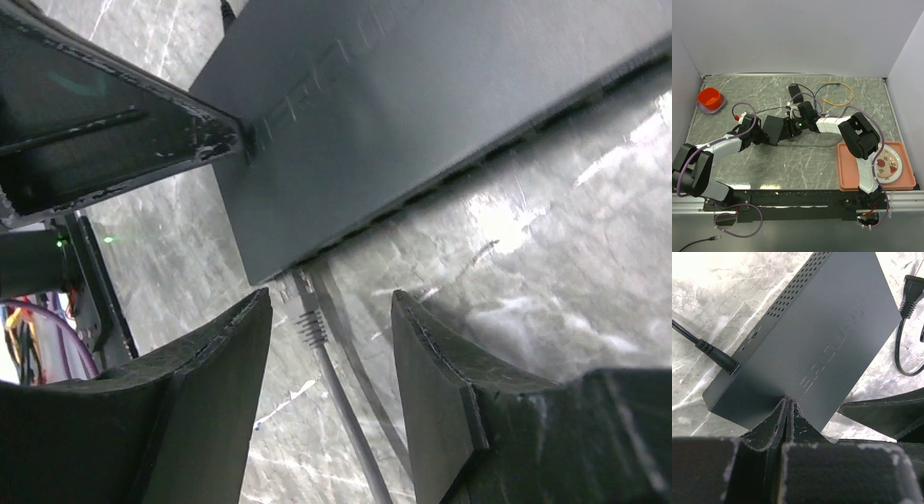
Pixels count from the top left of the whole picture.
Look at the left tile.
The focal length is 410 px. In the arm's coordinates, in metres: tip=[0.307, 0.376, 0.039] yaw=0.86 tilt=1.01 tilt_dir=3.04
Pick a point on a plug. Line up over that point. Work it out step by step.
Plug: pixel (306, 317)
Where the gripper would land: (369, 291)
Gap right in the image: about -0.020 m
Gap up in the image: about -0.012 m
Image right, in the arm's axes = (cos(yaw), sin(yaw)) = (cos(0.86), sin(0.86)) = (0.652, 0.758)
Image up, in the arm's axes = (-sin(yaw), cos(yaw)) = (-0.758, 0.652)
Move = gap right * image right + gap up * image up = -0.020 * (0.652, 0.758) + (-0.012) * (-0.758, 0.652) = (-0.004, -0.023) m
Goal = tip + move = (0.307, 0.376) + (-0.004, -0.023) = (0.303, 0.353) m
Distance to move = sqrt((-0.004)^2 + (-0.023)^2) = 0.023 m
Lined up already (within 0.02 m)? 0.023 >= 0.02, so no
